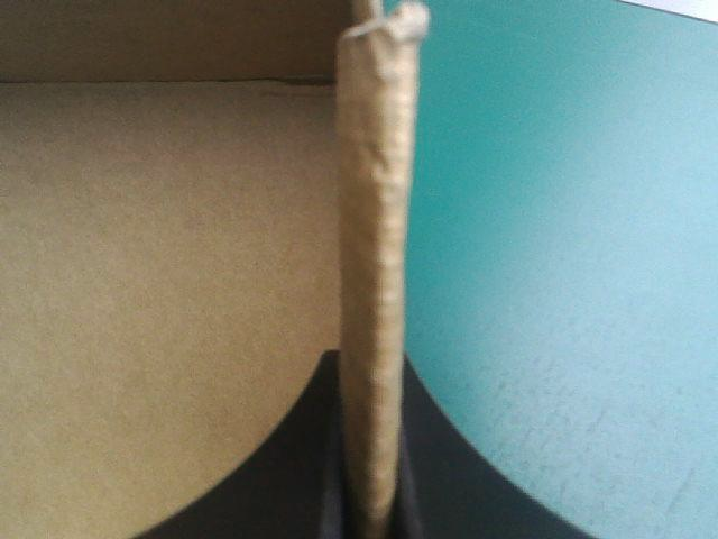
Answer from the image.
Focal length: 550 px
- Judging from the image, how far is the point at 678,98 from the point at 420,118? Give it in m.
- 0.168 m.
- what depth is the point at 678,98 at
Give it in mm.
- 365 mm.
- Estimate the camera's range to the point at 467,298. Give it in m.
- 0.337 m.
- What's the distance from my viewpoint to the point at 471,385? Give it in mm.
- 315 mm.
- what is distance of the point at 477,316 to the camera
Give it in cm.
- 33.1 cm.
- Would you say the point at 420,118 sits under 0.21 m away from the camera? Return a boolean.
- False
